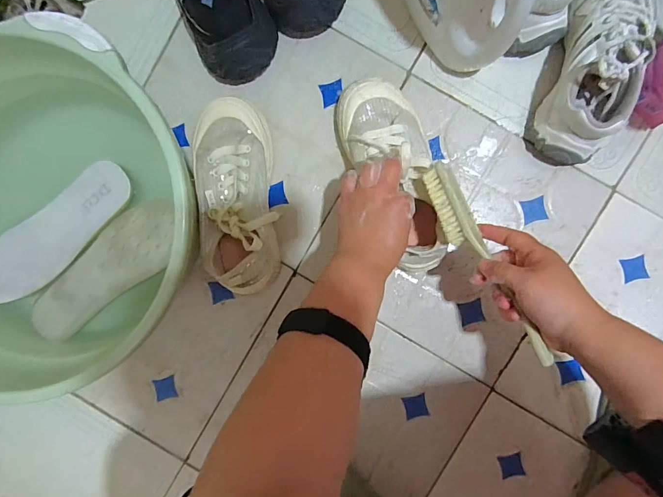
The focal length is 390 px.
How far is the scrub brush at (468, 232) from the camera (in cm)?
38.5
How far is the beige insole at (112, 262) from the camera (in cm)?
45.7
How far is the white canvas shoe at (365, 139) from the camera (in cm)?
45.7
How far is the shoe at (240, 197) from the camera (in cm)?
48.0
